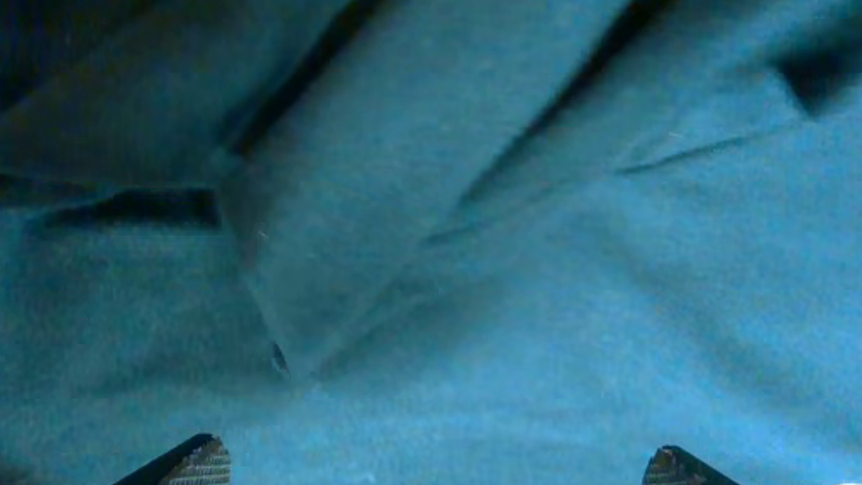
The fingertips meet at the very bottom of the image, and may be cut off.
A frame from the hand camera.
end effector line-up move for the dark fabric at pixel (456,228)	0.4 cm right, 2.2 cm up
end effector approach offset of the dark fabric at pixel (456,228)	5.7 cm
